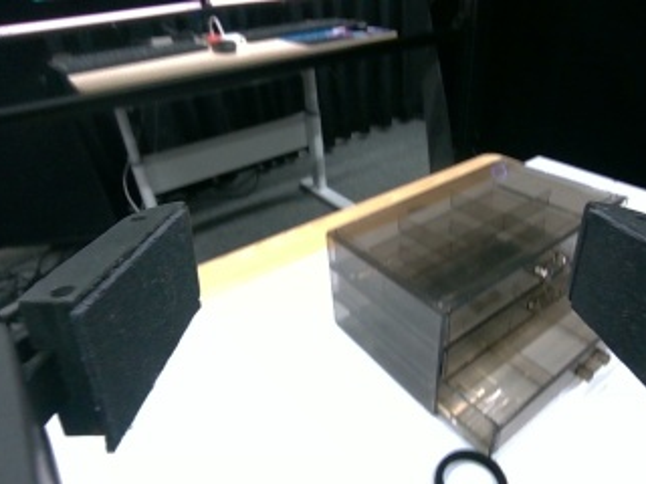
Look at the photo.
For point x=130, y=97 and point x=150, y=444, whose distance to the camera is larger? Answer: Point x=130, y=97.
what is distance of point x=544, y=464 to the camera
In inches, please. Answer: Approx. 11.1 in.
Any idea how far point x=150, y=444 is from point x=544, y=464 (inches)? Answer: Approx. 11.1 in.
